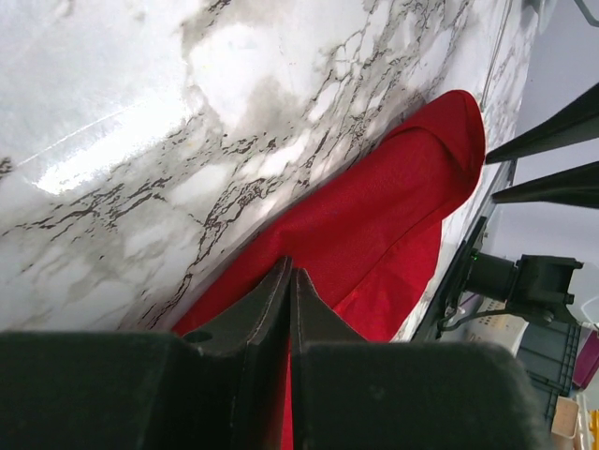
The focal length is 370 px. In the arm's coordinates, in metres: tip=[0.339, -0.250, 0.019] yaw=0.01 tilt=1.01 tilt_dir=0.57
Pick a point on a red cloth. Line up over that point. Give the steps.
Red cloth: at (365, 234)
Going straight down, the gripper lands at: (277, 272)
Gap right in the picture ≈ 0.064 m
Gap up in the picture ≈ -0.005 m (measured in the arm's xy plane; from this camera angle, the point appears above the landing spot)
Picture right, in the arm's axes = (cos(yaw), sin(yaw)) = (cos(0.01), sin(0.01)) = (1.000, 0.010)
Picture up, in the arm's axes = (-sin(yaw), cos(yaw)) = (-0.010, 1.000)
Move = gap right · picture right + gap up · picture up = 0.064 · (1.000, 0.010) + (-0.005) · (-0.010, 1.000) = (0.064, -0.004) m
Target = tip + move = (0.339, -0.250) + (0.064, -0.004) = (0.403, -0.254) m
Length of the move = √(0.064² + (-0.004)²) = 0.064 m
Lined up before moving (within 0.02 m)? 0.064 ≥ 0.02, so no
